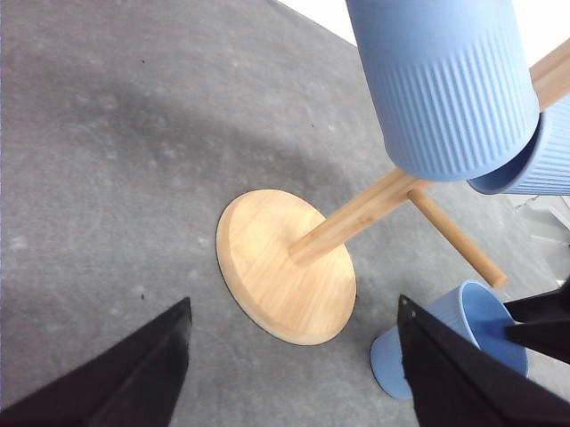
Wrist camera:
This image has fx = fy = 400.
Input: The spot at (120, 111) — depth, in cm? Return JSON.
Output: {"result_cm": 35.0}
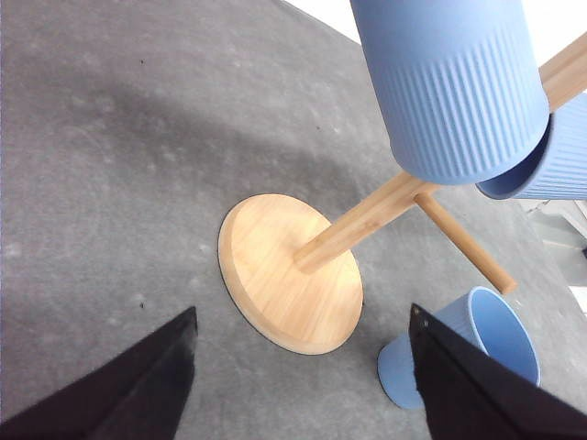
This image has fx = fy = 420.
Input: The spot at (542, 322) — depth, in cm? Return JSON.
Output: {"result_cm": 65.9}
